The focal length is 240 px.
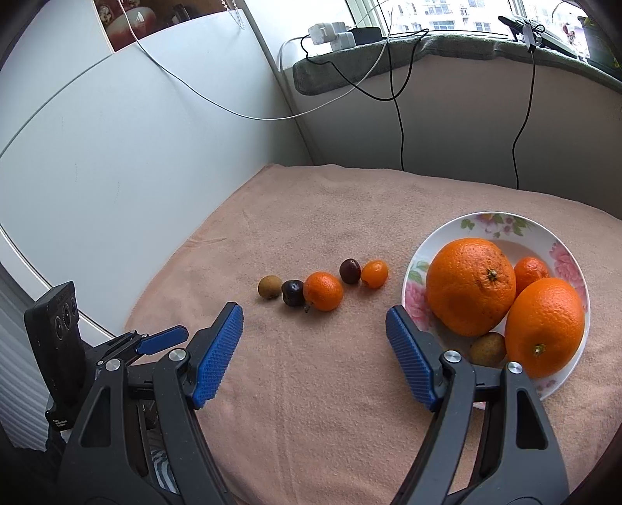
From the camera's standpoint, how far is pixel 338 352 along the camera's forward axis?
0.613 ft

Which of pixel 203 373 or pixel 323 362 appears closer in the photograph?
pixel 203 373

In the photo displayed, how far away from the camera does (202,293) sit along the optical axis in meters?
0.300

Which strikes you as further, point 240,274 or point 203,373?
point 240,274

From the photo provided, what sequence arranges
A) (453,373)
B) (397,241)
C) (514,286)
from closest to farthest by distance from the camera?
(453,373), (514,286), (397,241)

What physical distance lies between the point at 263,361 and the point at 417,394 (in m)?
0.168

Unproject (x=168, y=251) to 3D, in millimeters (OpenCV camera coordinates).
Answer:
(-257, 12, 374)

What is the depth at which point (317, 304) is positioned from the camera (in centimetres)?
21.0

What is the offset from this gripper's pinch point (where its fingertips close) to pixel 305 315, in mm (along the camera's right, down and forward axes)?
(-8, 32, 96)

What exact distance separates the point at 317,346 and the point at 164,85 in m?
0.451

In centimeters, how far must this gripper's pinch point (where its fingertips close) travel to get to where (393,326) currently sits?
4.5

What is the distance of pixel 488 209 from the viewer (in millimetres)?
224

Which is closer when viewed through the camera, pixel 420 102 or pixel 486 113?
pixel 486 113

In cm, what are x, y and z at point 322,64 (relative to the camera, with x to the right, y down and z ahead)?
(1.9, -34.8, 36.4)

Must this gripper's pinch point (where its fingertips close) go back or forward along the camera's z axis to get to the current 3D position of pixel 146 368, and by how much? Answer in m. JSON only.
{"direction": "back", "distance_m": 0.063}

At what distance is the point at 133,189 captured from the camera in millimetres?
298

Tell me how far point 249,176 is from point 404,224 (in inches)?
13.72

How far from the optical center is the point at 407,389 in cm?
14.4

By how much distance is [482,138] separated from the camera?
0.306 metres

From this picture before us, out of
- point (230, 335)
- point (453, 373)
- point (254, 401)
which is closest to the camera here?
point (453, 373)

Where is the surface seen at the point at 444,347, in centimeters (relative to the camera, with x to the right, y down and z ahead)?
(9.7, 7.5, 14.5)

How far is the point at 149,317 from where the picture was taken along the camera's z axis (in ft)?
0.996

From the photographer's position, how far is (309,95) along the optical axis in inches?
17.95

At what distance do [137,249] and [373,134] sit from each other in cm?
49.3

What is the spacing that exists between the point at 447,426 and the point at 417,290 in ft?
0.467

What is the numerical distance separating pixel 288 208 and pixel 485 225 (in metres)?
0.272

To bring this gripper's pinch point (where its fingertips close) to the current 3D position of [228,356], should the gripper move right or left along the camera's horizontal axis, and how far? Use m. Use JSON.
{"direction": "left", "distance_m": 0.038}
